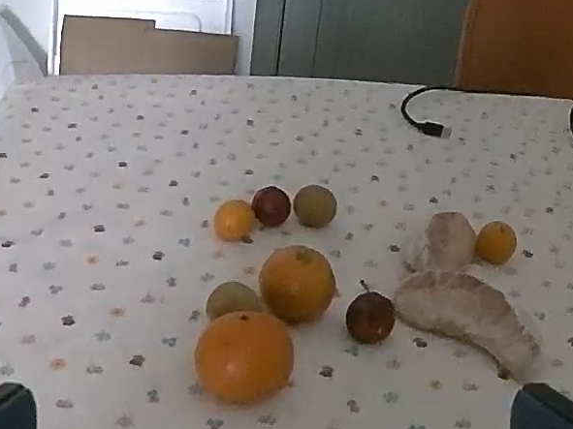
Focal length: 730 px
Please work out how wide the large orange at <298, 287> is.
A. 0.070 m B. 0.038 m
B.
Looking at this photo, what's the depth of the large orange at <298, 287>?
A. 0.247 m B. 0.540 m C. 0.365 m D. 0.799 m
C.
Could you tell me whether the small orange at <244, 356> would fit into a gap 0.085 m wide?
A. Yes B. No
A.
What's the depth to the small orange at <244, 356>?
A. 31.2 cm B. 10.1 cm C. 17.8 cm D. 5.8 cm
A.
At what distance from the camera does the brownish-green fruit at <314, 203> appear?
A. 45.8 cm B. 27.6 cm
A.
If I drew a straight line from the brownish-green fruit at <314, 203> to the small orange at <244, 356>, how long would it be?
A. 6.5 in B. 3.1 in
A.
